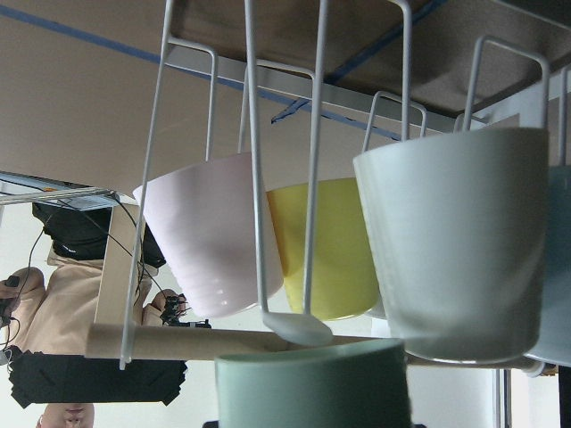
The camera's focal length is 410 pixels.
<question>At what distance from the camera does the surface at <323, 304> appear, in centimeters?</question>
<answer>24.3</answer>
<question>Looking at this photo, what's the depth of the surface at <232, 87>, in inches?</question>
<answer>12.0</answer>
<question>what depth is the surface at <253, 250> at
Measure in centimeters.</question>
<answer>22.0</answer>
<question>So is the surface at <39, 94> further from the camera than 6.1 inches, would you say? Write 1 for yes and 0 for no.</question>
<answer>1</answer>
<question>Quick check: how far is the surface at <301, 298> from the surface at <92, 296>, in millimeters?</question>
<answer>1505</answer>
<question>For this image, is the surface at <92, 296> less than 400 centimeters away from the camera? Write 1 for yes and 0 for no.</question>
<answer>1</answer>
